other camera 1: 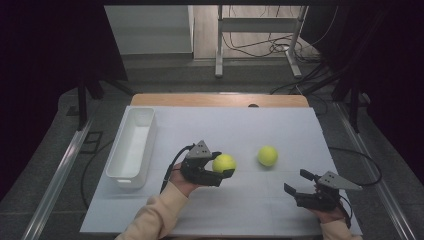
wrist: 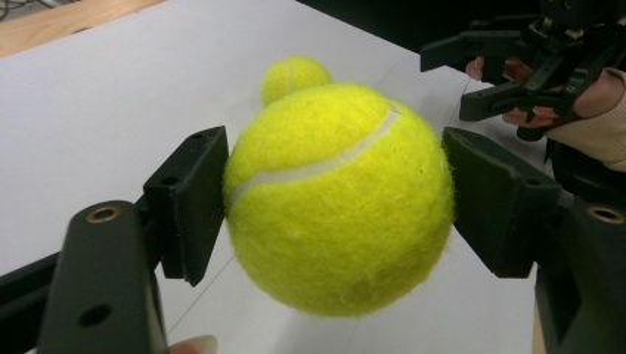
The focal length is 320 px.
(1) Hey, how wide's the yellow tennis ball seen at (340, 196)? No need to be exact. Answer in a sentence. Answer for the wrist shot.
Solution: The span of the yellow tennis ball seen at (340, 196) from edge to edge is 6 cm.
